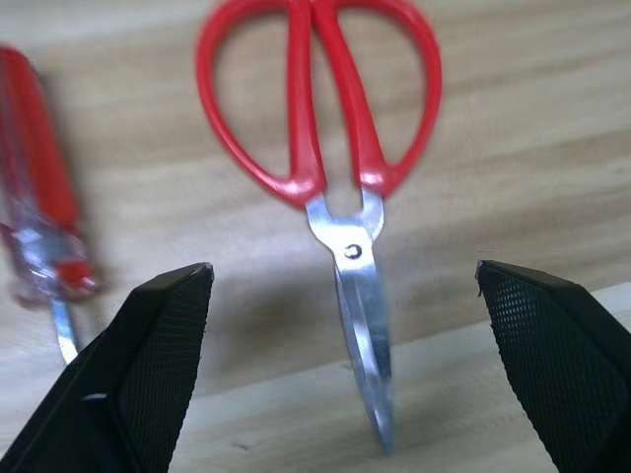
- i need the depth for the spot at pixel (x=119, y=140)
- Approximately 134 mm.
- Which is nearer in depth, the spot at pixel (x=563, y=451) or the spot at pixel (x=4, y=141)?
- It looks like the spot at pixel (x=563, y=451) is nearer.
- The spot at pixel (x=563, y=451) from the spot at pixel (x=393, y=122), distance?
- 110 mm or so.
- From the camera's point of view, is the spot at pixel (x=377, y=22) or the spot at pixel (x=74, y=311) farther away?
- The spot at pixel (x=377, y=22) is the more distant one.
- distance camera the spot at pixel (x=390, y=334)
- 131 mm or so.
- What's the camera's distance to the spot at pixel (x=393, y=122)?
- It's roughly 142 mm from the lens.
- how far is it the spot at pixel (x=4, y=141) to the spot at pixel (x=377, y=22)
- Around 134 mm.
